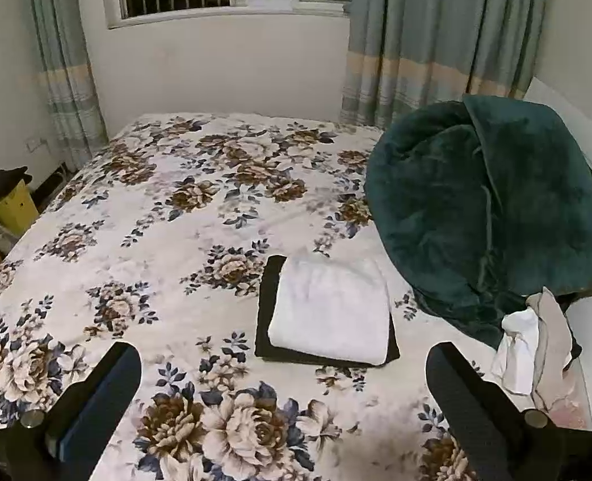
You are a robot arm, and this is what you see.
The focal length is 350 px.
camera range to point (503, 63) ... 1.224 m
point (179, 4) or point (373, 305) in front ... Point (373, 305)
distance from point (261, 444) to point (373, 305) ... 0.368 m
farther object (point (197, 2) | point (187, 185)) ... Point (197, 2)
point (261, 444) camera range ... 0.594 m
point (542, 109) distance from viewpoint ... 0.876 m
